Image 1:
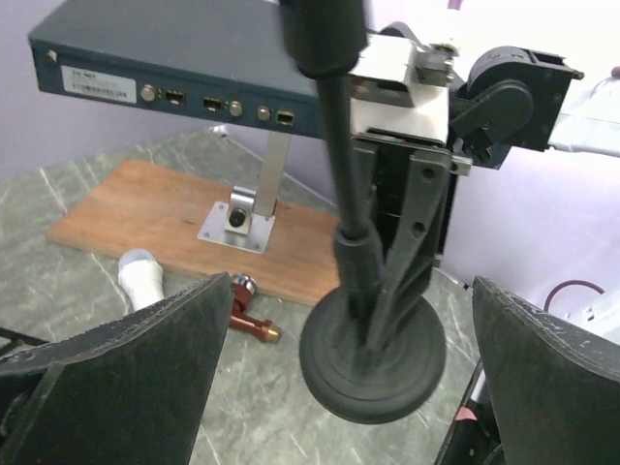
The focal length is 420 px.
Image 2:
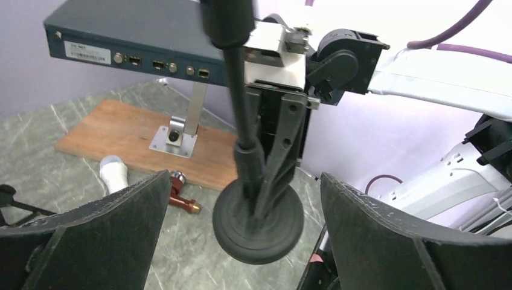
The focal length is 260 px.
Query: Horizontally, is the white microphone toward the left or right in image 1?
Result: left
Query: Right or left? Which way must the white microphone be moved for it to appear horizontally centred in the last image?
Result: right
